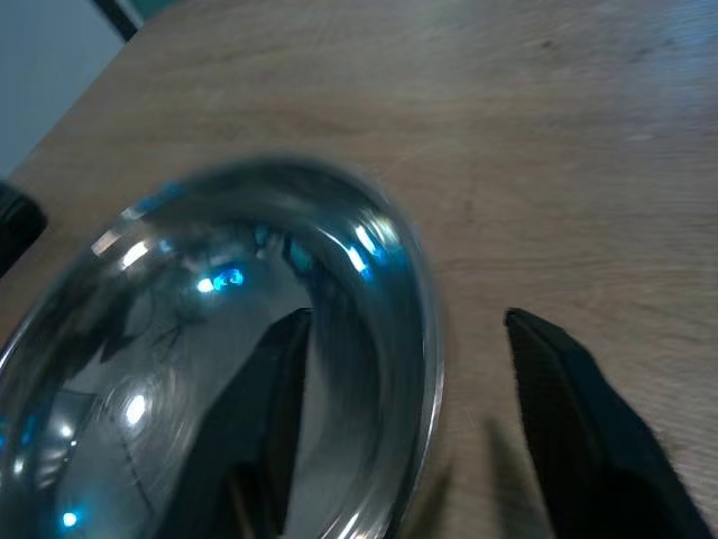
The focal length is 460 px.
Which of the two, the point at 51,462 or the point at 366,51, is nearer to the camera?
the point at 51,462

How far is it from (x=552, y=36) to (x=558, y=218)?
112mm

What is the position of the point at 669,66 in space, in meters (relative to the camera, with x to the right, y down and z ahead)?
(0.123, -0.078, 0.180)

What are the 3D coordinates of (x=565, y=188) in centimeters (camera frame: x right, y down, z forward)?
(7.6, -2.8, 16.7)

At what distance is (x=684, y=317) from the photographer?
0.417 feet

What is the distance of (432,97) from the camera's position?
0.230 meters

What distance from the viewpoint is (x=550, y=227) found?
16.0 centimetres

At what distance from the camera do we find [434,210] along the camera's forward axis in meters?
0.187

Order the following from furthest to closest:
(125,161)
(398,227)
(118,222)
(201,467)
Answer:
(125,161) → (118,222) → (398,227) → (201,467)

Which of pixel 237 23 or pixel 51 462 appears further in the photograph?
pixel 237 23

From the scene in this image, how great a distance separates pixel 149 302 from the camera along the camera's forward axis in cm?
22.1

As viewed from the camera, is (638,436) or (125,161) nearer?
(638,436)

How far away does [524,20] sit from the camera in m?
0.235

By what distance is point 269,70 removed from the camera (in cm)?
32.8

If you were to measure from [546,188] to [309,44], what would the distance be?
228 mm

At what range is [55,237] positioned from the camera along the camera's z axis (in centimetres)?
32.2

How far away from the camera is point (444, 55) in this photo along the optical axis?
0.808ft

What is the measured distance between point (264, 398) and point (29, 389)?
18.3cm

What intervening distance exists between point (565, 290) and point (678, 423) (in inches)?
1.83

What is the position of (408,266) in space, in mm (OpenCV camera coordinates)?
(15, 1, 133)

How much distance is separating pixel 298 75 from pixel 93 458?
0.246 meters

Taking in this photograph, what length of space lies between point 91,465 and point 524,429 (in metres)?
0.151

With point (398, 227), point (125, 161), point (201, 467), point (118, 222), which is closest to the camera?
point (201, 467)
